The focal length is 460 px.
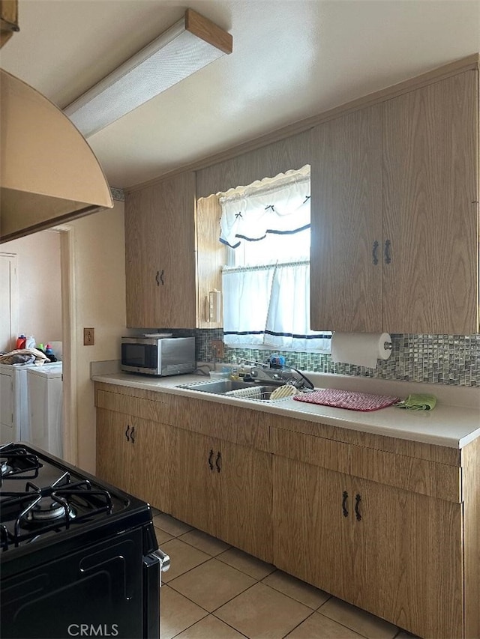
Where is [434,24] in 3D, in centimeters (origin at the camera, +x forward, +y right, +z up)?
(156, 66, 100)

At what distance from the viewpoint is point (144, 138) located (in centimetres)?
256

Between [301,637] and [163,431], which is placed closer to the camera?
[301,637]

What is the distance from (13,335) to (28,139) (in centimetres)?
431

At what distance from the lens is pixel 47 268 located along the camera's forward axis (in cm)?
508

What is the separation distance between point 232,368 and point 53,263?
3.00 m

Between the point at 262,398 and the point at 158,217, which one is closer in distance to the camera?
the point at 262,398

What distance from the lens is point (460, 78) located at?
182cm

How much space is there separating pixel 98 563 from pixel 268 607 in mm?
1329

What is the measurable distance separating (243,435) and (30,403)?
2.67 m

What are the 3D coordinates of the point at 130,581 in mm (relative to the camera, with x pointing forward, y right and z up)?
(1073, -255, -613)

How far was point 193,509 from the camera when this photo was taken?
104 inches

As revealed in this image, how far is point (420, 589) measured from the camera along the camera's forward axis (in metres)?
1.74

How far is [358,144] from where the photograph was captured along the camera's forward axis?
2148mm

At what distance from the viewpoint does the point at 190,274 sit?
3102 mm

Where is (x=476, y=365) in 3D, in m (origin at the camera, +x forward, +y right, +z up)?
(2.08, 1.07, -0.21)

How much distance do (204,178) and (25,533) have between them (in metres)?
2.42

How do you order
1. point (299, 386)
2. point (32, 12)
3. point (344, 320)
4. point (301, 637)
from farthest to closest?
point (299, 386) → point (344, 320) → point (301, 637) → point (32, 12)

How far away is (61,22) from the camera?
1.54 meters

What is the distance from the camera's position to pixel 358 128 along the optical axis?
2146mm

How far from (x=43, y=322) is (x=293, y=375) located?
3411 millimetres

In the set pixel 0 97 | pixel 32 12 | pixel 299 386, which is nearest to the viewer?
pixel 0 97

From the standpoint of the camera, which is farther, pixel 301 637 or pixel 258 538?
pixel 258 538
